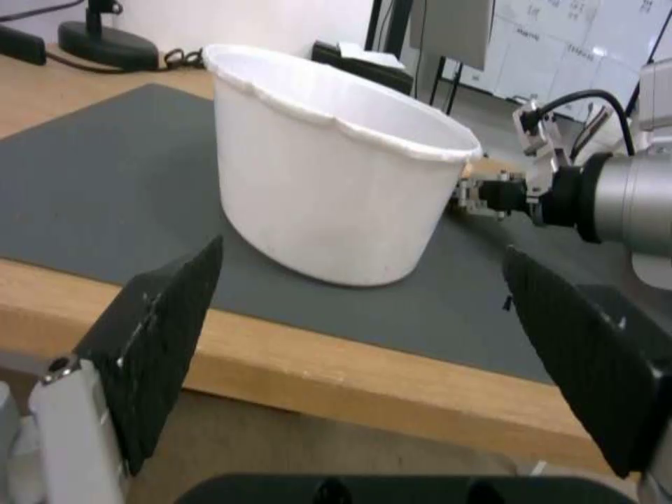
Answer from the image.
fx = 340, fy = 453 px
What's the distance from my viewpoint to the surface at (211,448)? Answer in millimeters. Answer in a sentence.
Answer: Looking through the camera, the surface at (211,448) is about 1013 millimeters away.
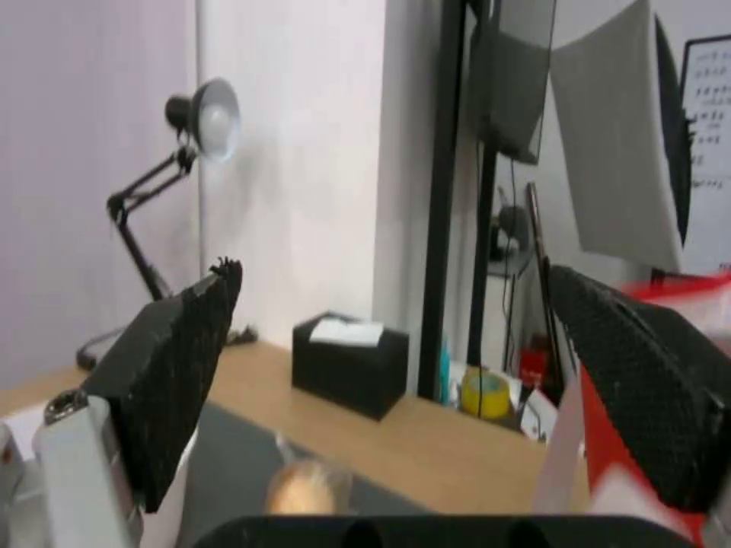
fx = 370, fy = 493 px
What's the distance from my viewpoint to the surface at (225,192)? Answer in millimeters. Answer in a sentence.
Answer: Looking through the camera, the surface at (225,192) is about 946 millimeters away.
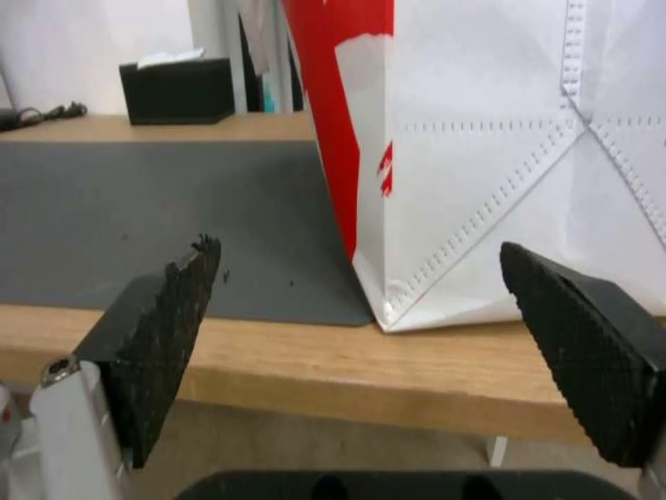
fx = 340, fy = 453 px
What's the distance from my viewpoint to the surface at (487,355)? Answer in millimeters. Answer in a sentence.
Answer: Looking through the camera, the surface at (487,355) is about 237 millimeters away.
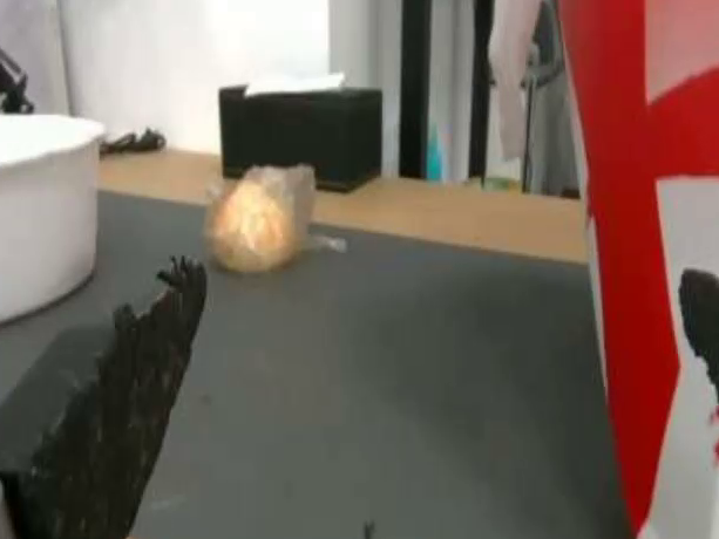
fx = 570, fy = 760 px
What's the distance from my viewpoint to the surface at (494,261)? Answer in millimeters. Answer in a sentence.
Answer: Looking through the camera, the surface at (494,261) is about 548 millimeters away.
